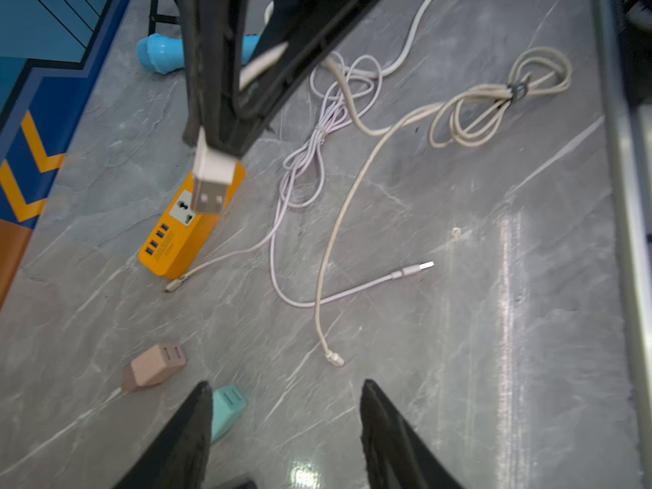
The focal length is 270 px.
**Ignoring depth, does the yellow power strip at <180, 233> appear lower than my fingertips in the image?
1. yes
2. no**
2

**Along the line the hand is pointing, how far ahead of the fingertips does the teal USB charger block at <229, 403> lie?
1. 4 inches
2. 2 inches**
1

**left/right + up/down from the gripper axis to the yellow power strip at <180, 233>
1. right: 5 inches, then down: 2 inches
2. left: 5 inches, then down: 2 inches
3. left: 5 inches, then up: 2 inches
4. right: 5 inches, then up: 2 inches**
2

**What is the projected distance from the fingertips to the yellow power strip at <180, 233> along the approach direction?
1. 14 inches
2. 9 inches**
2

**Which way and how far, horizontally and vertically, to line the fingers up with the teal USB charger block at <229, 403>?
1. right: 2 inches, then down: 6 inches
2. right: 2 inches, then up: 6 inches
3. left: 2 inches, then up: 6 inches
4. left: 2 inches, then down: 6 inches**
4

